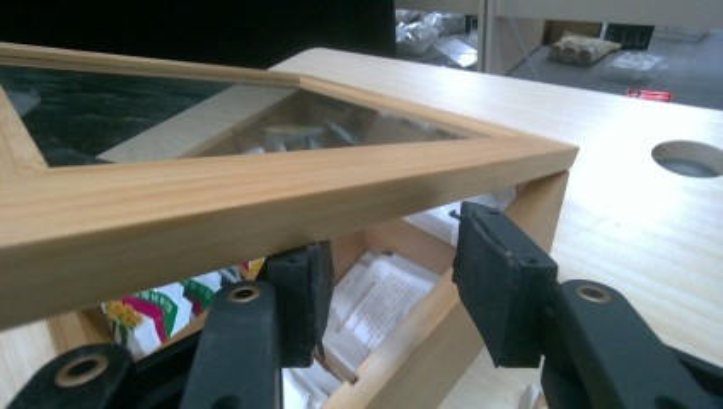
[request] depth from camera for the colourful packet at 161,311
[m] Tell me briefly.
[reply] That's 0.181 m.
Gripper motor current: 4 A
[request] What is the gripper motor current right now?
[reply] 4 A
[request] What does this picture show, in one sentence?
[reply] A black two-fingered gripper is at the edge of a wooden box with a glass-panelled lid, with white and colourful packets inside.
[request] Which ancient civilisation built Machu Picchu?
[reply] The Inca
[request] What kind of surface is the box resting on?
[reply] It is on a pale, wood-grained tabletop with a round hole in it.
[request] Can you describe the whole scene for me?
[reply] A light wooden box with a clear-panelled lid sits on a pale tabletop, and its compartments hold white packets with printed text and some brightly coloured ones. Two black gripper fingers reach in from the bottom of the view. In the background there are some clear plastic items, a small red object and a grey surface.
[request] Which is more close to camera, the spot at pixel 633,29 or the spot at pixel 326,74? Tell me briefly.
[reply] Looks like the spot at pixel 326,74.
